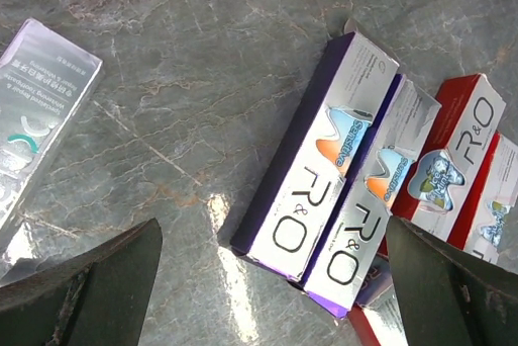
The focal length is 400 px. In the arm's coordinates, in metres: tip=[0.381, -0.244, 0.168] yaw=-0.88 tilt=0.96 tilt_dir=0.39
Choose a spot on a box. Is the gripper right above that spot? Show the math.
Box: at (5, 138)
Spot straight below the gripper: (193, 210)
Gap right in the image: about -0.111 m
Gap up in the image: about 0.043 m
Image right, in the arm's axes = (cos(yaw), sin(yaw)) = (cos(-0.88), sin(-0.88)) = (0.637, -0.771)
Image up, in the arm's axes = (-sin(yaw), cos(yaw)) = (0.771, 0.637)
Move = gap right * image right + gap up * image up = -0.111 * (0.637, -0.771) + 0.043 * (0.771, 0.637) = (-0.038, 0.113) m
Target = tip + move = (0.381, -0.244) + (-0.038, 0.113) = (0.343, -0.131) m
Length of the move = sqrt((-0.038)^2 + 0.113^2) = 0.119 m
Lined up (within 0.02 m)? 0.119 >= 0.02, so no
